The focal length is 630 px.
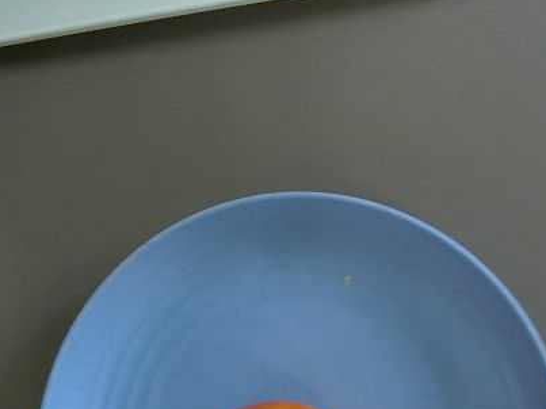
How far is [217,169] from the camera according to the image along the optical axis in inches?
12.05

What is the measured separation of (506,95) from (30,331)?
0.841ft

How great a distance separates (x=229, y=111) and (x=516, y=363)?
174mm

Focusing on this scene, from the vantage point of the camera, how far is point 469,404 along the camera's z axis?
281 millimetres

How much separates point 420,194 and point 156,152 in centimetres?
13.0

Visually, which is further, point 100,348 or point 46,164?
point 46,164

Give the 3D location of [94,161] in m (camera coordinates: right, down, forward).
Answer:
(-0.089, -0.021, 0.312)

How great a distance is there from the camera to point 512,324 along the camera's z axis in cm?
26.9

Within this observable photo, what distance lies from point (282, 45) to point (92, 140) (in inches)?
4.15

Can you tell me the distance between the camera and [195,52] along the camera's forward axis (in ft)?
1.020

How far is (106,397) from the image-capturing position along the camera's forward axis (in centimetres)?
29.4

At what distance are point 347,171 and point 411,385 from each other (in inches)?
4.06

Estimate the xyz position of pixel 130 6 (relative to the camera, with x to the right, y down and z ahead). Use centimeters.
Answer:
(-7.1, -10.0, 31.3)

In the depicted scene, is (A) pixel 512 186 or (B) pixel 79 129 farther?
(B) pixel 79 129

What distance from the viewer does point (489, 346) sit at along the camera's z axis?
0.904 ft

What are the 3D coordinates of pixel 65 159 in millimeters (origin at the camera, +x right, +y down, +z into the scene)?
(-103, -23, 313)

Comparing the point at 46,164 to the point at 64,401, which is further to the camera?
the point at 46,164

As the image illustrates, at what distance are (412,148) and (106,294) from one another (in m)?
0.157

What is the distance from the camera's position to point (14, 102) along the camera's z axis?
31.8 centimetres

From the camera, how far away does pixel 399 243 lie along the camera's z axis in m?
0.280

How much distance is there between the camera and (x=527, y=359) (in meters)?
0.269
